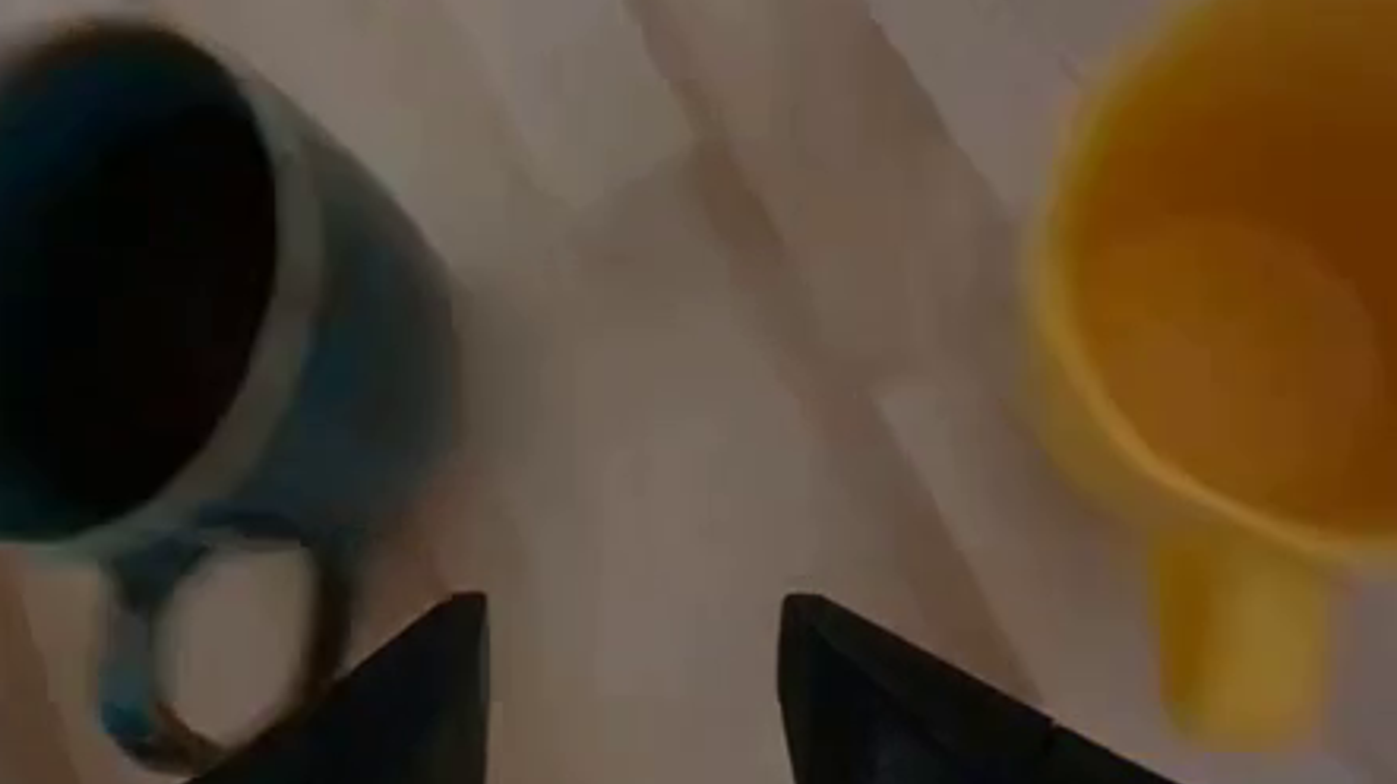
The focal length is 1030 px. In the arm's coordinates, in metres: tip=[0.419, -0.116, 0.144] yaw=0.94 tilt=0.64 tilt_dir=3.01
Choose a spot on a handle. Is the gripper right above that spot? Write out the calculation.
Handle: pixel (1243, 599)
Where the gripper would land: (809, 667)
Gap right in the image ≈ 0.071 m
Gap up in the image ≈ 0.008 m
Image right, in the arm's axes = (cos(yaw), sin(yaw)) = (cos(0.94), sin(0.94)) = (0.590, 0.808)
Image up, in the arm's axes = (-sin(yaw), cos(yaw)) = (-0.808, 0.590)
Move = gap right * image right + gap up * image up = 0.071 * (0.590, 0.808) + 0.008 * (-0.808, 0.590) = (0.035, 0.062) m
Target = tip + move = (0.419, -0.116) + (0.035, 0.062) = (0.454, -0.054) m
Length of the move = sqrt(0.035^2 + 0.062^2) = 0.071 m
Lined up (within 0.02 m)? 0.071 >= 0.02, so no
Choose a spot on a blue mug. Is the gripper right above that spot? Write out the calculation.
Blue mug: pixel (162, 336)
Where the gripper would land: (809, 667)
Gap right in the image ≈ -0.146 m
Gap up in the image ≈ 0.081 m
Image right, in the arm's axes = (cos(yaw), sin(yaw)) = (cos(0.94), sin(0.94)) = (0.590, 0.808)
Image up, in the arm's axes = (-sin(yaw), cos(yaw)) = (-0.808, 0.590)
Move = gap right * image right + gap up * image up = -0.146 * (0.590, 0.808) + 0.081 * (-0.808, 0.590) = (-0.152, -0.070) m
Target = tip + move = (0.419, -0.116) + (-0.152, -0.070) = (0.267, -0.186) m
Length of the move = sqrt((-0.152)^2 + (-0.070)^2) = 0.167 m
Lined up (within 0.02 m)? 0.167 >= 0.02, so no
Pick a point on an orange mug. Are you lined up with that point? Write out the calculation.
Orange mug: pixel (1300, 254)
Where the gripper would land: (809, 667)
Gap right in the image ≈ 0.106 m
Gap up in the image ≈ 0.084 m
Image right, in the arm's axes = (cos(yaw), sin(yaw)) = (cos(0.94), sin(0.94)) = (0.590, 0.808)
Image up, in the arm's axes = (-sin(yaw), cos(yaw)) = (-0.808, 0.590)
Move = gap right * image right + gap up * image up = 0.106 * (0.590, 0.808) + 0.084 * (-0.808, 0.590) = (-0.005, 0.135) m
Target = tip + move = (0.419, -0.116) + (-0.005, 0.135) = (0.414, 0.019) m
Length of the move = sqrt((-0.005)^2 + 0.135^2) = 0.135 m
Lined up (within 0.02 m)? 0.135 >= 0.02, so no
